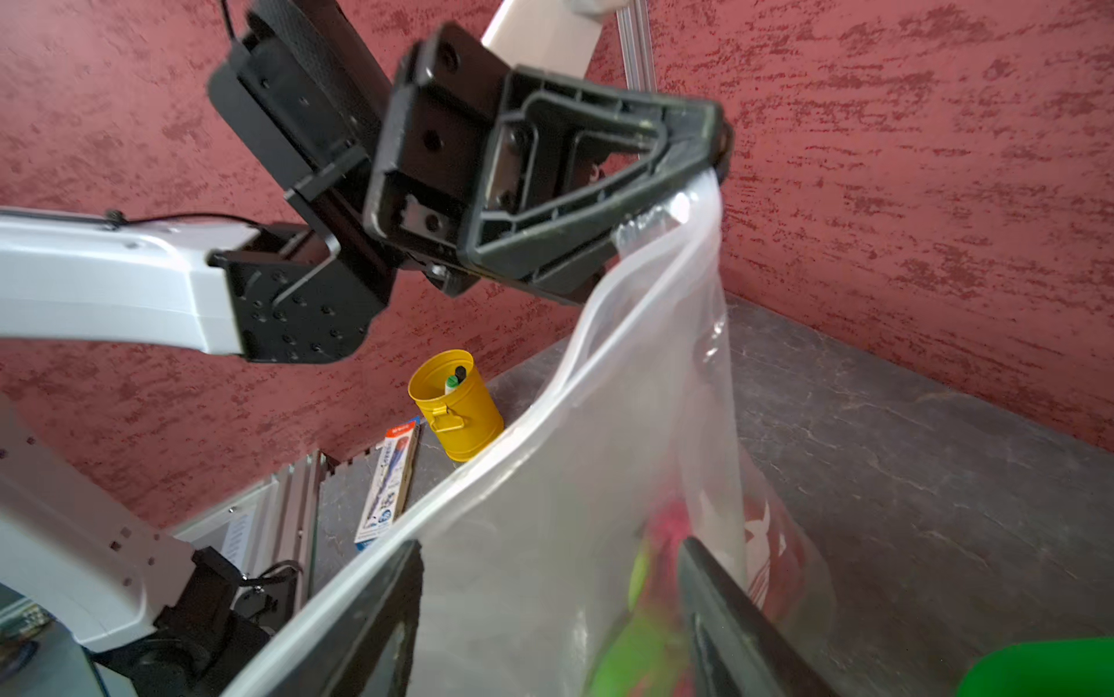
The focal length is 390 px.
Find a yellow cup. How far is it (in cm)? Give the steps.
Position in the image: (462, 415)
Endpoints: (428, 422), (486, 386)
Size in the image = sqrt((486 - 428)^2 + (422 - 386)^2) = 68 px
Actual size: about 8.4 cm
Depth = focal length * actual size / size in the image = 390 * 8.4 / 68 = 48.2 cm
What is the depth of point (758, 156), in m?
0.52
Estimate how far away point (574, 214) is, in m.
0.12
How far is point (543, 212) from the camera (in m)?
0.12
